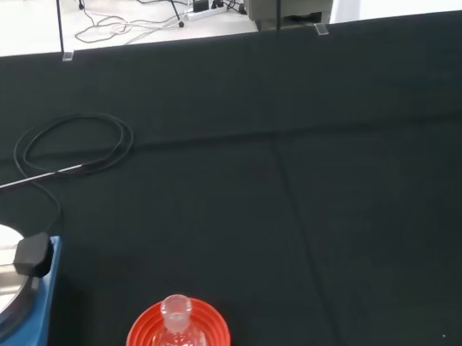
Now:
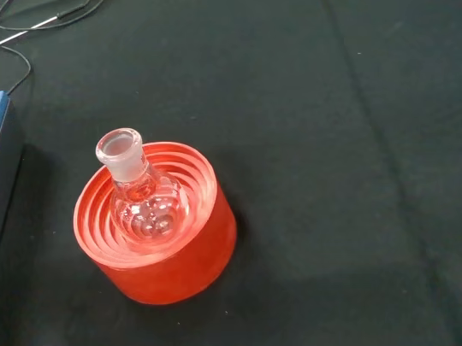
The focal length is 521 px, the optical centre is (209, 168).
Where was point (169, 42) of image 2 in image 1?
[175, 205]
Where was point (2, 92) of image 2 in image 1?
[58, 237]
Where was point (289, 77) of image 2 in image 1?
[265, 252]
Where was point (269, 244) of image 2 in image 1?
out of view
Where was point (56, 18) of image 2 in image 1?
[80, 166]
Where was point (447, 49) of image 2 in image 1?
[369, 250]
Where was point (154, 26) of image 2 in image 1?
[162, 190]
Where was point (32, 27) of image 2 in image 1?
[59, 170]
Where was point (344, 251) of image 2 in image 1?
out of view
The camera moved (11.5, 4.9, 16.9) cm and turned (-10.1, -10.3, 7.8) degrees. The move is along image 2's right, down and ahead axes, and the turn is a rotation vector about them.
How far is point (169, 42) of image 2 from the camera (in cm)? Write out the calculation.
In image 1: (175, 205)
Lens distortion: small
Corrected for the turn = (175, 205) rotated by (10.1, 10.3, -7.8) degrees = (268, 111)
Parallax in x = 268 − 169 = 99 px
Pixels from centre = 268 − 209 = 59 px
Depth = (focal length × move right − pixels from centre × move ahead) ÷ parallax = (521 × 11.5 − 59 × 16.9) ÷ 99 = (5991.5 − 997.1) ÷ 99 = 4994.4 ÷ 99 = 50.4 cm
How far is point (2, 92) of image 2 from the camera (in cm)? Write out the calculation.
In image 1: (58, 237)
Lens distortion: small
Corrected for the turn = (58, 237) rotated by (10.1, 10.3, -7.8) degrees = (161, 157)
Parallax in x = 161 − 2 = 159 px
Pixels from centre = 161 − 209 = -48 px
Depth = (focal length × move right − pixels from centre × move ahead) ÷ parallax = (521 × 11.5 − (-48) × 16.9) ÷ 159 = (5991.5 − (-811.2)) ÷ 159 = 6802.7 ÷ 159 = 42.8 cm
